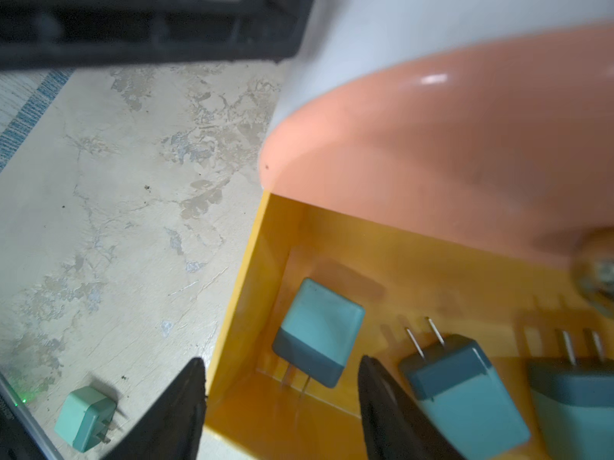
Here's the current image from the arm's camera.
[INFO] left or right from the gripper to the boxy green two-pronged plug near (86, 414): left
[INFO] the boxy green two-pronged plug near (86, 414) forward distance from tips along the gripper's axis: 9.6 centimetres
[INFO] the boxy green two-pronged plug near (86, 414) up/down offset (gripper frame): 19.6 centimetres down
